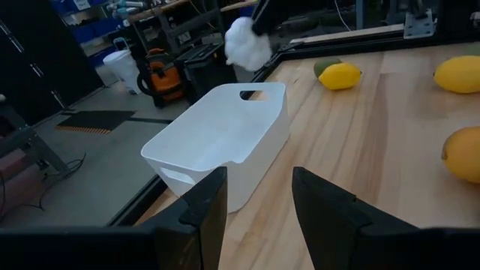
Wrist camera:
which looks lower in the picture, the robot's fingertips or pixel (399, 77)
The robot's fingertips
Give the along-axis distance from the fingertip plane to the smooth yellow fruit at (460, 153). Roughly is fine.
10 centimetres
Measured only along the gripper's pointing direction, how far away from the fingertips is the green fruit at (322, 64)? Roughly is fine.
41 centimetres
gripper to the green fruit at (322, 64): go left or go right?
Right
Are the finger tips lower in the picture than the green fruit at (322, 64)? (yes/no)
Yes
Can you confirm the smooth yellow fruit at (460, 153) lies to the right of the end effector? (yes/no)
Yes
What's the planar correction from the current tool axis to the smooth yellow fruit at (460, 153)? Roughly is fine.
Right by 19 centimetres; down by 3 centimetres
